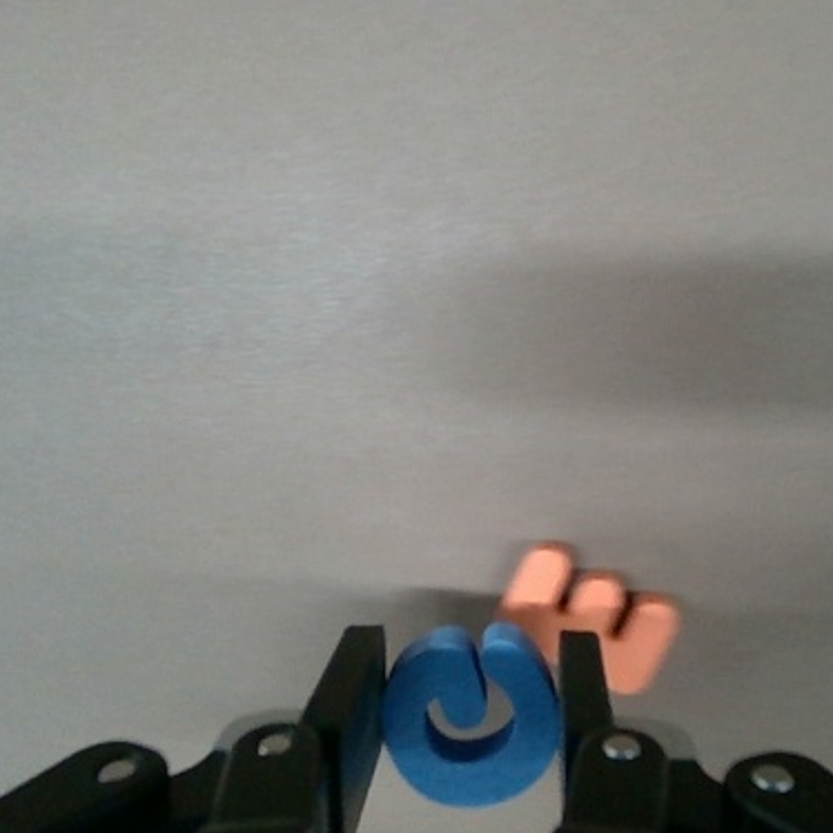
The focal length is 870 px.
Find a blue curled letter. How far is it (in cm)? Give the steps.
Position in the image: (488, 769)
Edges: (472, 644), (472, 805)
Span in pixels = 805 - 644 = 161 px
Actual span ~ 2.8 cm
Depth = focal length * actual span / span in pixels = 870 * 2.8 / 161 = 15.1 cm
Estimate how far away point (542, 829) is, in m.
0.18
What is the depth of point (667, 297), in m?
0.17
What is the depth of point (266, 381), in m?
0.18
